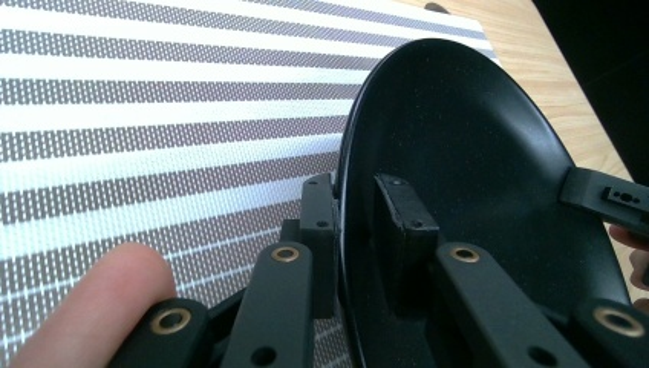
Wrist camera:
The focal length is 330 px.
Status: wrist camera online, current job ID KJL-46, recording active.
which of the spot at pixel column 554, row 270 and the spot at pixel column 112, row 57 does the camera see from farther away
the spot at pixel column 554, row 270

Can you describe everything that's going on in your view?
The black jaws of a gripper are on either side of the rim of a dark, round dish, which is tilted up on its edge. Behind it is a grey and white striped woven mat on a pale wooden surface. A fingertip shows at the lower left, and part of a hand and another dark gripper piece are at the right edge.

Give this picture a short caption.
A gripper holds a black plate by its rim above a striped mat.

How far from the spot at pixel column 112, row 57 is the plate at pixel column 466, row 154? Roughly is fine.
approx. 19 cm

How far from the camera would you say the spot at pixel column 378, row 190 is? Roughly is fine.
approx. 10 cm

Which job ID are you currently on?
The current job ID is KJL-46.

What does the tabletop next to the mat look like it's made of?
Light-coloured wood.

